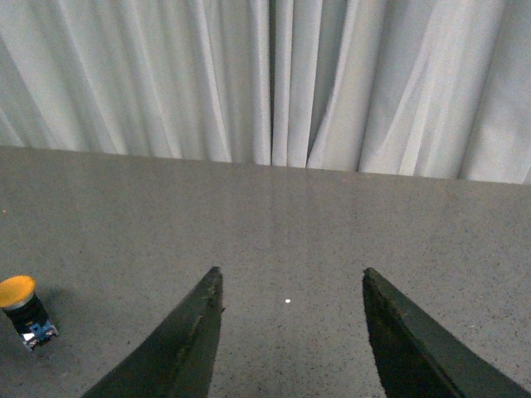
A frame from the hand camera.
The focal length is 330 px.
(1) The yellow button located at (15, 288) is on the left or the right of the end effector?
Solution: left
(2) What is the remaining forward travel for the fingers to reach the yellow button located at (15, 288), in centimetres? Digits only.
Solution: 15.8
